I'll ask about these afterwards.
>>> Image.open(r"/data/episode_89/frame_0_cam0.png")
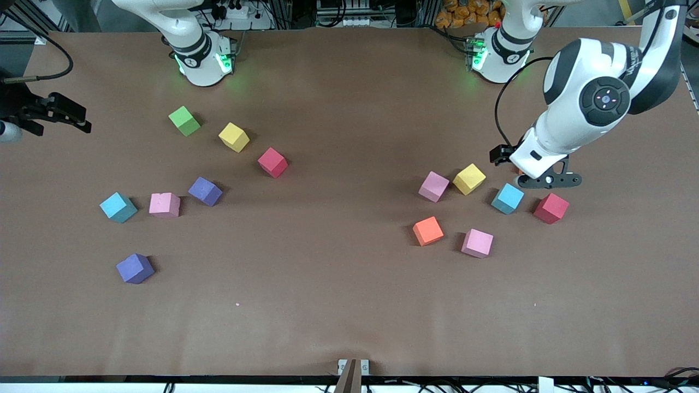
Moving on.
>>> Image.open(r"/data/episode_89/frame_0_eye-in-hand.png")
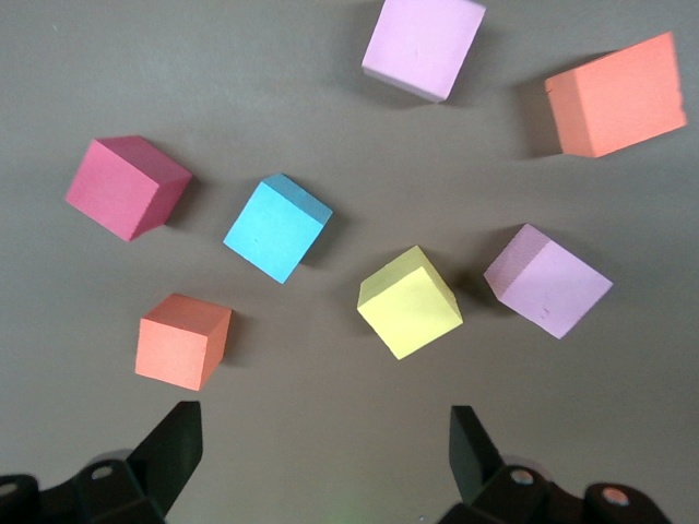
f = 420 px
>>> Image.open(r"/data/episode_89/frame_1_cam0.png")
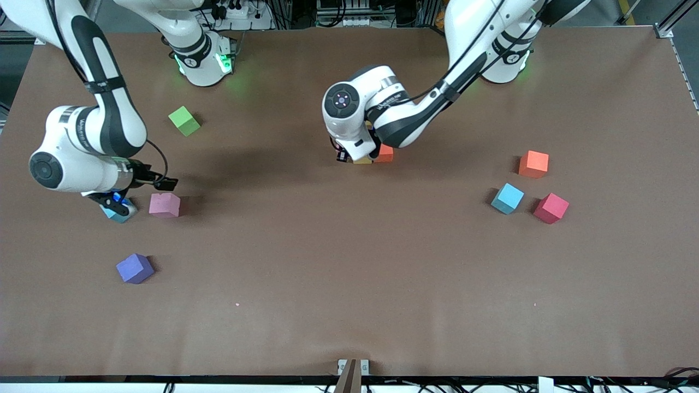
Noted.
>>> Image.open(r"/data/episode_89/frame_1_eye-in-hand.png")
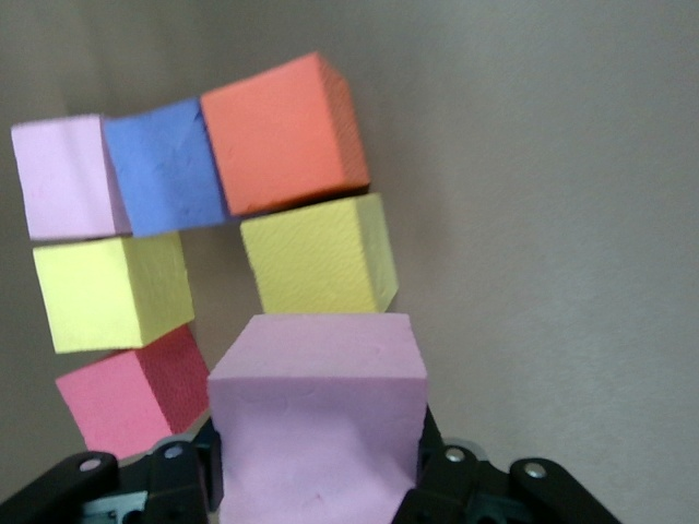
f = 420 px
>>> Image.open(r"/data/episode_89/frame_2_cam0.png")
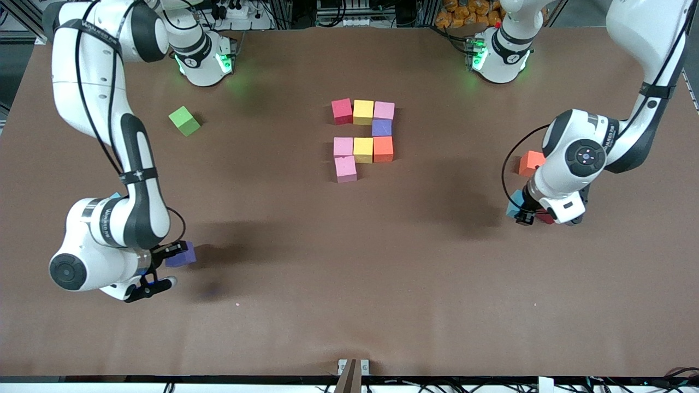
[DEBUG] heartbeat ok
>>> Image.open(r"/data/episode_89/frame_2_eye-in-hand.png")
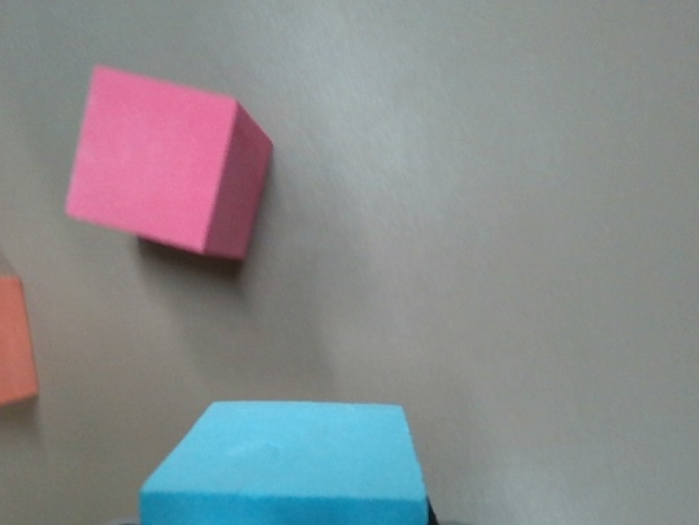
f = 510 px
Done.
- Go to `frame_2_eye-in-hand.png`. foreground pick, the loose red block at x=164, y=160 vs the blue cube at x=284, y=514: the blue cube
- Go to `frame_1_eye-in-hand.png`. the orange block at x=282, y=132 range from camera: 0.20 m
